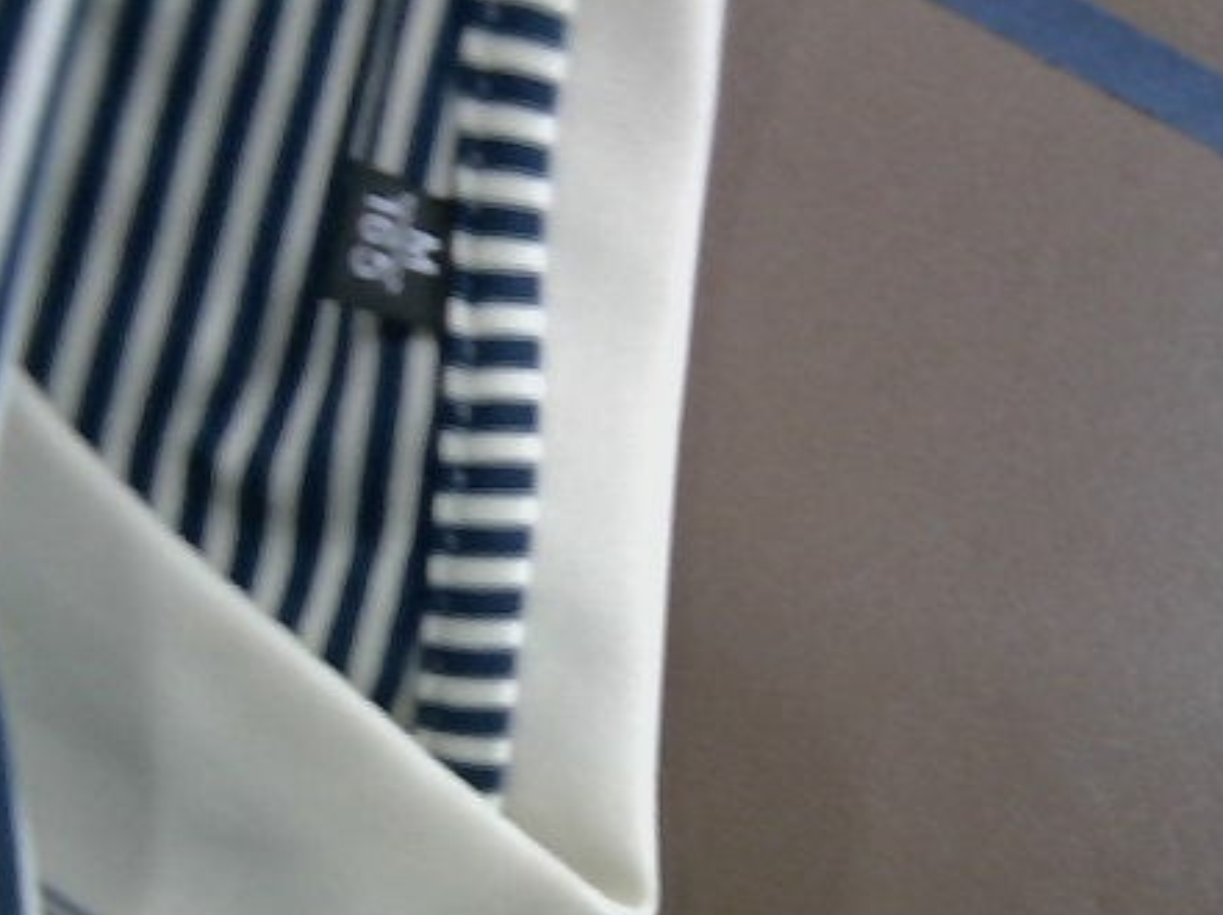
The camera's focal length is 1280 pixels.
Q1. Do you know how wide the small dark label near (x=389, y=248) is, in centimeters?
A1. 1 cm

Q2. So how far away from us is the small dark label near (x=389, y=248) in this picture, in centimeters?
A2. 13 cm

